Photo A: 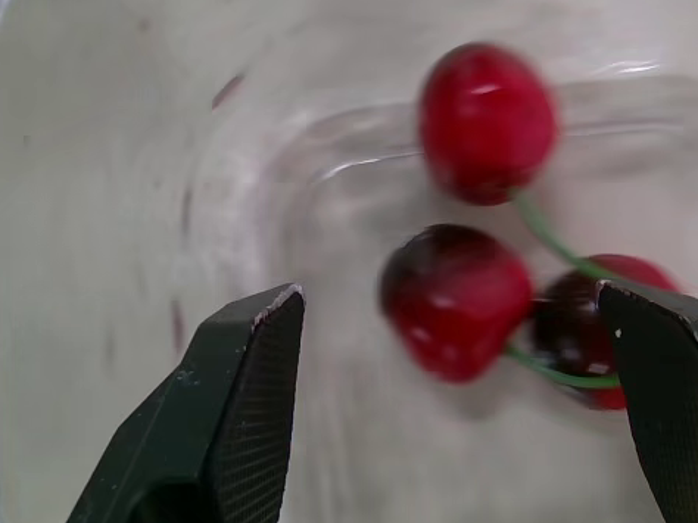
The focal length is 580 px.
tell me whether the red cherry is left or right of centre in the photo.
right
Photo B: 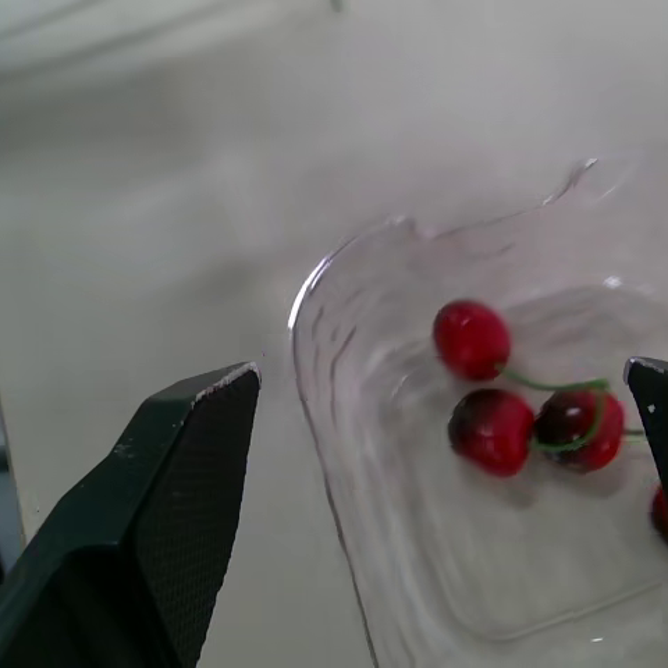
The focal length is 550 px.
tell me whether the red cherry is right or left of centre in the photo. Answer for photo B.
right
